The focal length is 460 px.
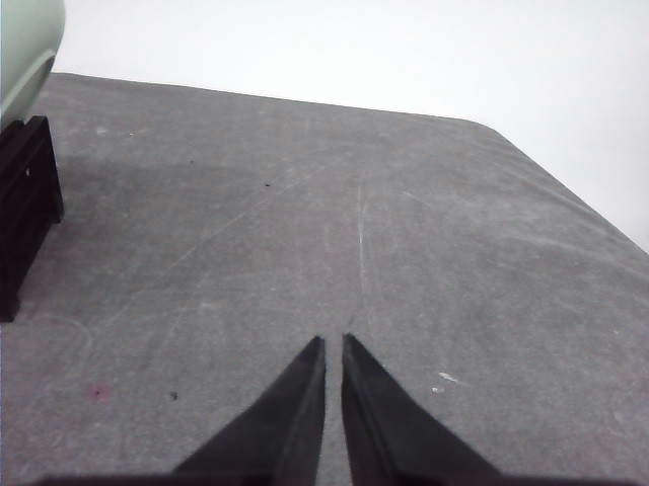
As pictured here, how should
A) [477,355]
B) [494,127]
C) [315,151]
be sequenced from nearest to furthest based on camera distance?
[477,355] < [315,151] < [494,127]

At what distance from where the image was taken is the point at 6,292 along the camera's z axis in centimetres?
25.7

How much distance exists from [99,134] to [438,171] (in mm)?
379

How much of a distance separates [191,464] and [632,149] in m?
0.912

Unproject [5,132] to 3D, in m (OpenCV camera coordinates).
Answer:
(-0.187, -0.063, 0.263)

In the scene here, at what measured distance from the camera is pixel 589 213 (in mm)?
524

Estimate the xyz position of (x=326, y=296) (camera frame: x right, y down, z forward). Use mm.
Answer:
(-5, 38, 323)

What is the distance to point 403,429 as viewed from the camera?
7.9 cm

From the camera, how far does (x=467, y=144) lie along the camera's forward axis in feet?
2.177

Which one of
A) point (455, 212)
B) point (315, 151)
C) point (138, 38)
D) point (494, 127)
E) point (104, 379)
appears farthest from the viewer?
point (494, 127)

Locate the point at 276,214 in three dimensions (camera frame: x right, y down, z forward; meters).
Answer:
(-0.051, -0.025, 0.406)

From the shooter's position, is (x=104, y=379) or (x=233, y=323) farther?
(x=233, y=323)

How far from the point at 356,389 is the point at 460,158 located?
21.82 inches

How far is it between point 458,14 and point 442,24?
25 millimetres

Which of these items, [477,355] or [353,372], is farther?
[477,355]

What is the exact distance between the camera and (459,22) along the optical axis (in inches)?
25.94

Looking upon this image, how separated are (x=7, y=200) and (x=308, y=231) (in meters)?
0.210

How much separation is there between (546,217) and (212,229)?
348mm

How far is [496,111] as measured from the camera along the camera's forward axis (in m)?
0.734

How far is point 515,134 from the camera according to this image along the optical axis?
75.7 centimetres

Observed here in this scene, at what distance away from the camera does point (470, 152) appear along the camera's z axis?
0.634 metres

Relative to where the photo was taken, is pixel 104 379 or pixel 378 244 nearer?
pixel 104 379

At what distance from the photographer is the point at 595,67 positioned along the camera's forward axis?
709 millimetres
